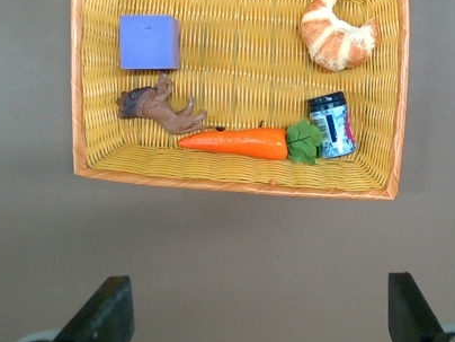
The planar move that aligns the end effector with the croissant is 73 millimeters right and 108 millimeters up.
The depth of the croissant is 529 millimeters.
